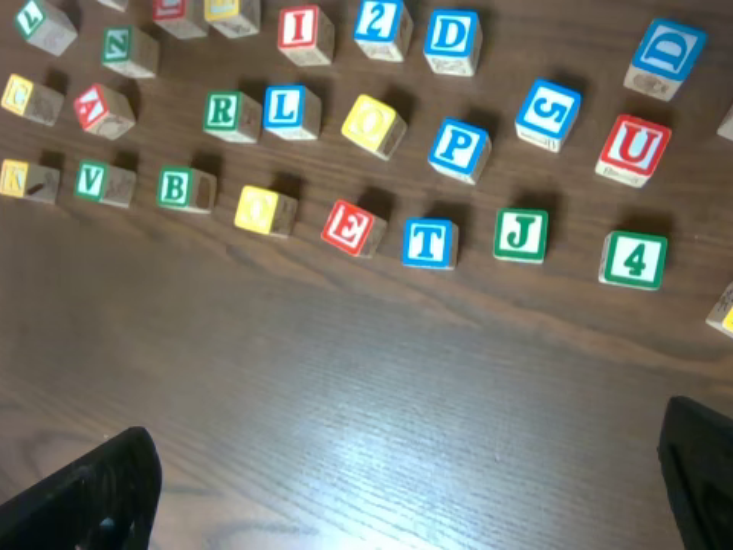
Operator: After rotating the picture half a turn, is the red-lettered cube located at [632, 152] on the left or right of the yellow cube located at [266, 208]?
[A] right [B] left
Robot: B
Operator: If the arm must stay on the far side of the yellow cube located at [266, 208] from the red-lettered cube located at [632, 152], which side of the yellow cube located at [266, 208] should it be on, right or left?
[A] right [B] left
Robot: B
